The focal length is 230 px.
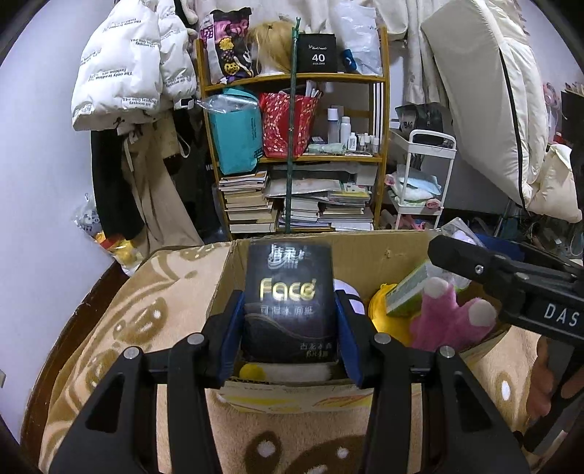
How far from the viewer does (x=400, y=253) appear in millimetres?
233

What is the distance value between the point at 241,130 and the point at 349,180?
502 mm

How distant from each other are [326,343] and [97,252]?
3.852 feet

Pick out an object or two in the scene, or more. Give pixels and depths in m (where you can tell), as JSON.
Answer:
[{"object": "patterned fleece blanket", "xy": [120, 328], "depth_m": 0.262}, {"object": "white puffer jacket", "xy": [120, 73]}, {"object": "dark tissue pack", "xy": [290, 303], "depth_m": 0.104}, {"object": "small green-and-white packet", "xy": [409, 292], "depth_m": 0.174}, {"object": "open cardboard box", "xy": [369, 252], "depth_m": 0.232}, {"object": "yellow toy", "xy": [383, 310], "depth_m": 0.210}]

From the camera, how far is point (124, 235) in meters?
0.748

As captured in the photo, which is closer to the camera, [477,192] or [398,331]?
[398,331]

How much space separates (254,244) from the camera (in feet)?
0.386

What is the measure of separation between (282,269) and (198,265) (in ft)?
0.982

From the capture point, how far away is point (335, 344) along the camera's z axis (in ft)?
0.320

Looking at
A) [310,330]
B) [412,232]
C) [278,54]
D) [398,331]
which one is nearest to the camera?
[310,330]

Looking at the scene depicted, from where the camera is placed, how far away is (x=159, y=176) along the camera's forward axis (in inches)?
30.32

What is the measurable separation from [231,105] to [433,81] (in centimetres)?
85.3

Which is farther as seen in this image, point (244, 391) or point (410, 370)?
point (244, 391)

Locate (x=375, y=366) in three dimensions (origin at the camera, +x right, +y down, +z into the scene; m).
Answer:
(0.031, 0.046, 0.067)

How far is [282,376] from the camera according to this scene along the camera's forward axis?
115 mm

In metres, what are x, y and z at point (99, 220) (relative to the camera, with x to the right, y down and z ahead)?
(-0.781, -0.071, 0.682)

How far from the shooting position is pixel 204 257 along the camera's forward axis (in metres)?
0.385

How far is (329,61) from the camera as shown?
0.611 meters
